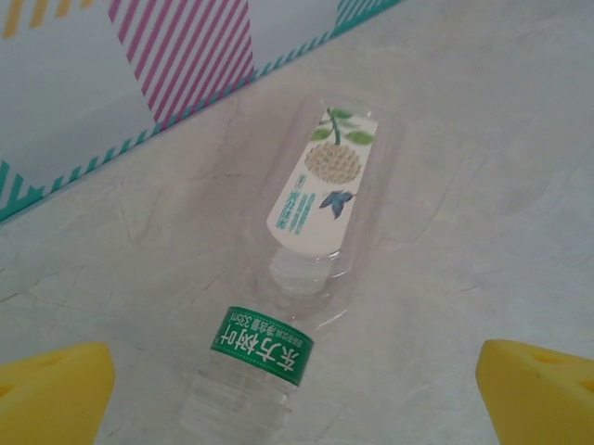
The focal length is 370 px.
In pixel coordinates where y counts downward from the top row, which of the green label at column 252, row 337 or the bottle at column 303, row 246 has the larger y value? The green label.
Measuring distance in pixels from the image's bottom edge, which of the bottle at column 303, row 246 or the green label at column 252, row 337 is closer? The green label.
